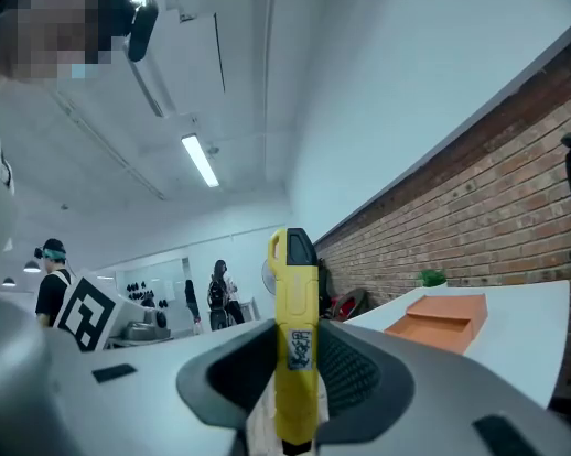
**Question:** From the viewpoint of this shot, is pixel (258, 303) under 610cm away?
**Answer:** Yes

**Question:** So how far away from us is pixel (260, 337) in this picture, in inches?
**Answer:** 3.4in

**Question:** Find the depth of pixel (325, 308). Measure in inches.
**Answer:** 92.8in

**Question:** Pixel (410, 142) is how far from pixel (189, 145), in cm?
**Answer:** 235.0cm

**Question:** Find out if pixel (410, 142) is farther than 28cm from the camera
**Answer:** Yes

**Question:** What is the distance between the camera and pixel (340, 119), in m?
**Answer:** 1.289m

